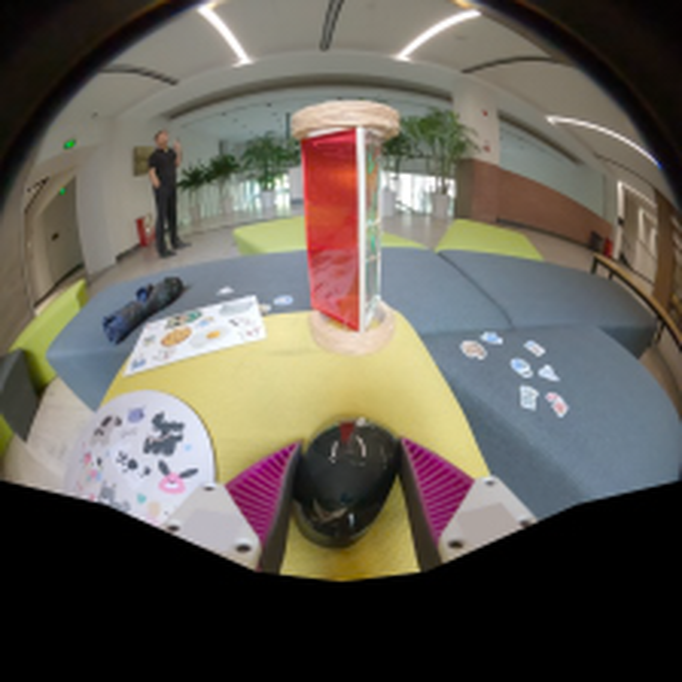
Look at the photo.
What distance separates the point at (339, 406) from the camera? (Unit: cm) 25 cm
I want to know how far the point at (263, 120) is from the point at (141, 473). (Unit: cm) 635 cm
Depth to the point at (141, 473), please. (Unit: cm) 17 cm
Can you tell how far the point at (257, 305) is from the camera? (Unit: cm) 43 cm
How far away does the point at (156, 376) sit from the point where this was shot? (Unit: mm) 286 mm
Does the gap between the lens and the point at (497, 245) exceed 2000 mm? No
